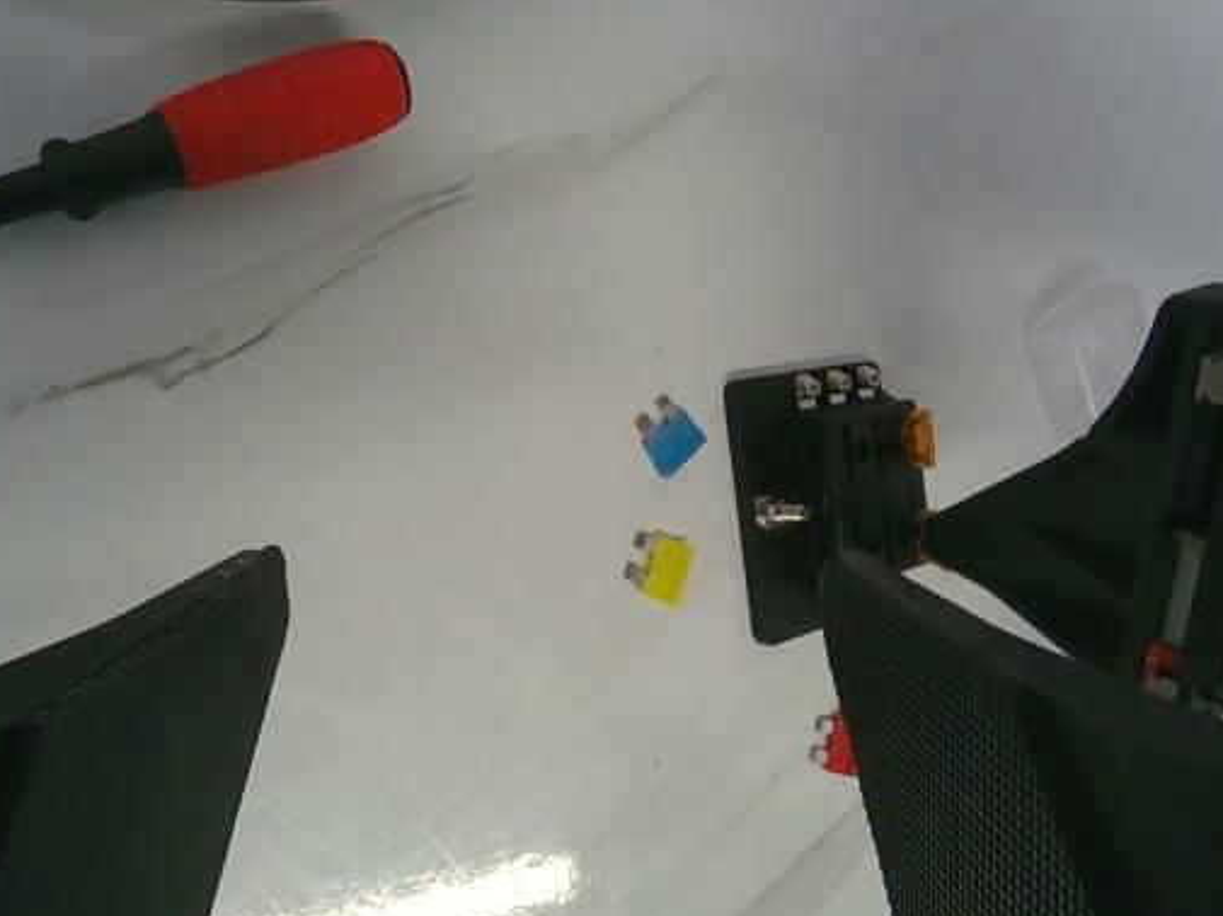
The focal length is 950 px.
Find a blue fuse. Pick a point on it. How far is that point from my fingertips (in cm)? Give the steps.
Where the fingertips would meet: pixel (512, 561), depth ≈ 15.0 cm
Blue fuse: pixel (674, 437), depth ≈ 28.4 cm
Ahead = object depth - fingertip depth = 28.4 - 15.0 = 13.4 cm
Right of the fingertips ≈ 4.3 cm
Down from the fingertips ≈ -2.1 cm
Straight-line distance = √(ahead² + right² + down²) = √(13.4² + 4.3² + (-2.1)²) = 14.2 cm
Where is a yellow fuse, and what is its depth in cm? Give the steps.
Pixel: (662, 570)
Edges: (649, 597), (668, 534)
Span in pixels = √((668 - 649)² + (597 - 534)²) = 66 px
Actual span ≈ 1.9 cm
Distance = focal length · actual span / span in pixels = 950 · 1.9 / 66 = 27.3 cm
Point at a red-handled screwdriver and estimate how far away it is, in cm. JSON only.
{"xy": [301, 105], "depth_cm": 20.6}
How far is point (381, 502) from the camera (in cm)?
23.6
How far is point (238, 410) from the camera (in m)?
0.217
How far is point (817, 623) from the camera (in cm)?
31.1
